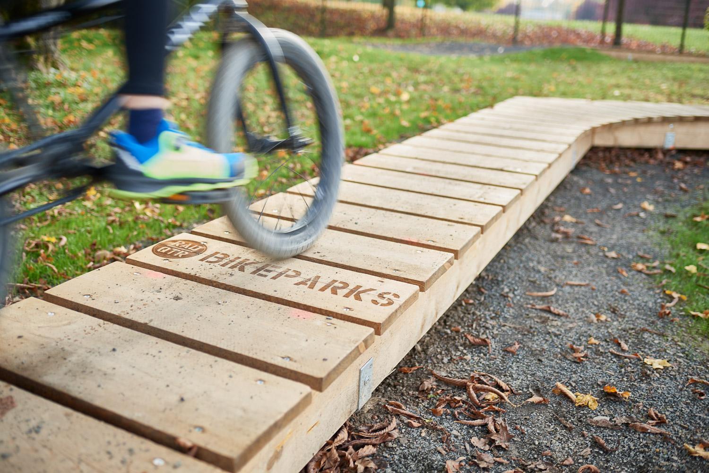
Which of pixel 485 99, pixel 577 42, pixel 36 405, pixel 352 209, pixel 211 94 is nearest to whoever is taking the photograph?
pixel 36 405

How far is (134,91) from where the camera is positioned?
1.48 m

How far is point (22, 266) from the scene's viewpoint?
2701 millimetres

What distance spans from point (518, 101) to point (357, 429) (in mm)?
5469

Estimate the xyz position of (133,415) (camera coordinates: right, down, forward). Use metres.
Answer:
(-0.52, 0.42, 1.36)

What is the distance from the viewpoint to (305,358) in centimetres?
160

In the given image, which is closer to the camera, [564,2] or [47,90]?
[47,90]

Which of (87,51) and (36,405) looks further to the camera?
(87,51)

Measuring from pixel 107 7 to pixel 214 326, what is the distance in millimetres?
921

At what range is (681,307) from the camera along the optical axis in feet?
9.47

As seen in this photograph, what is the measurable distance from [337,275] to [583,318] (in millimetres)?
1359

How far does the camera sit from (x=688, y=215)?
4109 millimetres

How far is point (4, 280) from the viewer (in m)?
1.43

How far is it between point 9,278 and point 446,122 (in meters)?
5.21

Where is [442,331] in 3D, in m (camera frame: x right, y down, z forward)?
(0.40, 0.43, 2.62)

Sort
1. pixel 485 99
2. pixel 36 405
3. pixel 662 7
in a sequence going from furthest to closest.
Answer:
pixel 662 7 → pixel 485 99 → pixel 36 405

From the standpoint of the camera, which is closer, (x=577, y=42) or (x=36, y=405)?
(x=36, y=405)

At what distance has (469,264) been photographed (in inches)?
104

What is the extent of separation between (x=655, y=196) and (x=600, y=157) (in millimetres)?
1110

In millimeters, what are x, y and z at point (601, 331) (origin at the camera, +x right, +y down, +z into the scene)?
(1141, 439, 2680)

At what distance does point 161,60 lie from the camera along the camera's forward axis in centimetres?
149

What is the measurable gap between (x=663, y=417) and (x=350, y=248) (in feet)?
4.29

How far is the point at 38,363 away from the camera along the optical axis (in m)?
1.54
